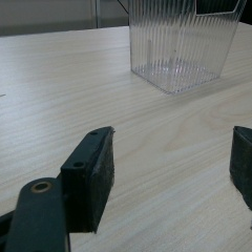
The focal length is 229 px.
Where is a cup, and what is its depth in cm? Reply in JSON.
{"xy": [182, 44], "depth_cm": 22.4}
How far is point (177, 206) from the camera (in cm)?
14.5
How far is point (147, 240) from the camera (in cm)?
12.6
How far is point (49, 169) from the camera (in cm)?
15.8
